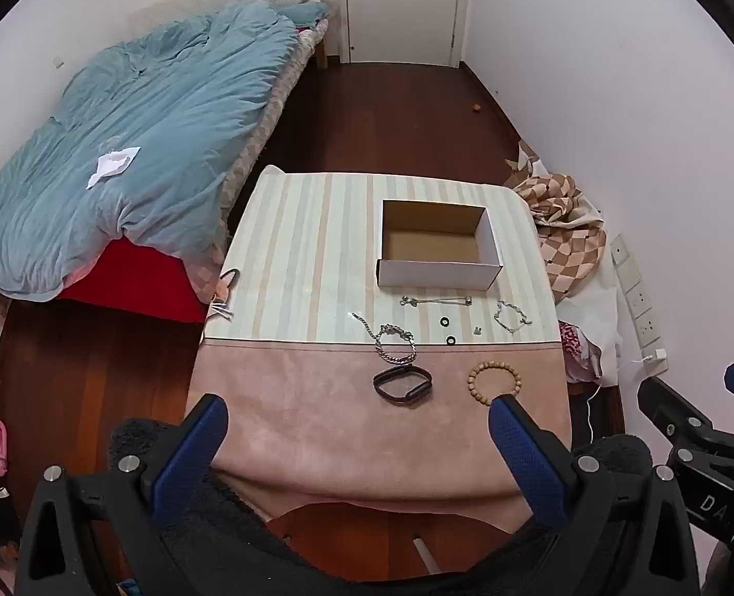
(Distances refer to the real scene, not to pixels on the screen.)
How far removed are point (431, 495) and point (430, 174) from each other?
124.3 cm

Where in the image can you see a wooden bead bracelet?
[494,383]

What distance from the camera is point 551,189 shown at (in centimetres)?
83.9

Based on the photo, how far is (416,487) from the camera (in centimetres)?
35.0

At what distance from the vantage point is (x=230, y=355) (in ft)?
1.42

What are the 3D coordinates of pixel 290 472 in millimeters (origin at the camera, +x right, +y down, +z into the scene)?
(-97, 224, 356)

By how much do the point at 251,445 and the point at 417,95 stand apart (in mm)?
2018

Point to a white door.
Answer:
(400,4)

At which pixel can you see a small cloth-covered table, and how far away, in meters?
(302, 418), 0.392 meters

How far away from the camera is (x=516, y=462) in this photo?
87mm

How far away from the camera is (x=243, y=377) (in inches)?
16.39

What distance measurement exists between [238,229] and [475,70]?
2174mm

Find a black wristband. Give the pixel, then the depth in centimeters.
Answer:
(402, 384), 41.6 centimeters

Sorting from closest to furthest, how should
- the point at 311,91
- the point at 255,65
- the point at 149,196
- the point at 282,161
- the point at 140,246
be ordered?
the point at 149,196, the point at 140,246, the point at 255,65, the point at 282,161, the point at 311,91

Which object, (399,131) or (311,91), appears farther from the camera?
(311,91)

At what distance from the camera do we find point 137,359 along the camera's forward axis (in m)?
0.86

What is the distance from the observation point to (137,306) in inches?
27.97

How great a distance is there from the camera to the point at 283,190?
59.8 centimetres

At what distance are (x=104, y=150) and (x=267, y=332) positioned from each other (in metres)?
0.70

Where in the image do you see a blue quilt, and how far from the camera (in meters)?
(136, 149), 0.441 meters

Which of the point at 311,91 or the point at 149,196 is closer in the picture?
the point at 149,196

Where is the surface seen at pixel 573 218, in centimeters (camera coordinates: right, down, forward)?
(67.3, -26.0, 85.5)

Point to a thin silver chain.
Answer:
(444,301)
